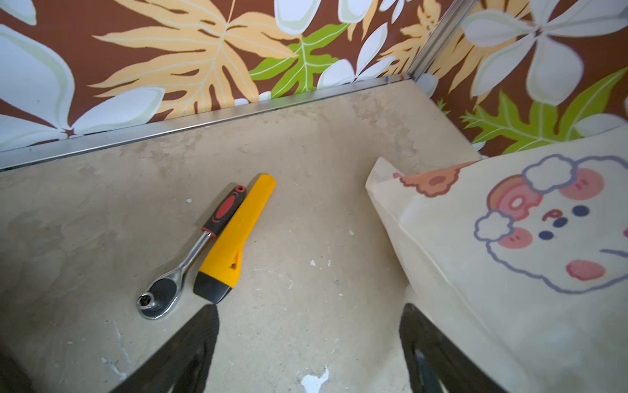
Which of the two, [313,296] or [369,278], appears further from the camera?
[369,278]

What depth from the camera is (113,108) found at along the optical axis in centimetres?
27.6

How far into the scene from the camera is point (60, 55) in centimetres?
21.2

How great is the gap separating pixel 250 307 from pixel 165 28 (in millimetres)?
298

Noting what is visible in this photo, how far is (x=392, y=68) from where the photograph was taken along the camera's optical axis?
57.1 cm

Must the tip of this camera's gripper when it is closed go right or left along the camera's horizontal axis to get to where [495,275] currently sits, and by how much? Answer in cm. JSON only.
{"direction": "right", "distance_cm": 15.7}

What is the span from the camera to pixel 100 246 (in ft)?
0.708

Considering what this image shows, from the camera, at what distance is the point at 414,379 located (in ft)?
0.276

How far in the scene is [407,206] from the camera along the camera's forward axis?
0.253m

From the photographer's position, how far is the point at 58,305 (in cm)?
18.8

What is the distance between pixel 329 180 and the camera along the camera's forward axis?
0.340 m

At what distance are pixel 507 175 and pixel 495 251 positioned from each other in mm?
65

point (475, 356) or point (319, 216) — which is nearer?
point (475, 356)

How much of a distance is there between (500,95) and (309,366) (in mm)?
640

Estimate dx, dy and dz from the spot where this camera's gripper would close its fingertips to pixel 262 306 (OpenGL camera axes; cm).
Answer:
(-5.3, -6.3, -14.1)

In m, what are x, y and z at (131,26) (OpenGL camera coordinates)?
(-0.185, 0.159, -0.224)

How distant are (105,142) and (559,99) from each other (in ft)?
2.526

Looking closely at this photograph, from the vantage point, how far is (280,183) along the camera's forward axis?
1.019 ft

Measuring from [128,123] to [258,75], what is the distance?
196 millimetres

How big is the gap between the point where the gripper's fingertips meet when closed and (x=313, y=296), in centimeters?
17.2

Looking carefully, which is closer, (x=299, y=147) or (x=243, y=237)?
(x=243, y=237)

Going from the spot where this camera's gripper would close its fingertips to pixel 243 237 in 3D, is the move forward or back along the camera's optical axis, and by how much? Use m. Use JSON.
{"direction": "forward", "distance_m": 0.154}

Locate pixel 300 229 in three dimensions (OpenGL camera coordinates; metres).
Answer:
(-0.015, -0.045, -0.288)

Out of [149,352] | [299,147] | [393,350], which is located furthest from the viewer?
[299,147]

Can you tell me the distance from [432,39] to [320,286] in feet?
2.022

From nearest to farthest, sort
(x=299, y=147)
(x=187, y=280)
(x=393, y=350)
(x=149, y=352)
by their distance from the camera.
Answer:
(x=149, y=352) → (x=187, y=280) → (x=393, y=350) → (x=299, y=147)

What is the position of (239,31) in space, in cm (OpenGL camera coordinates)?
(-9.4, 19.7, -28.8)
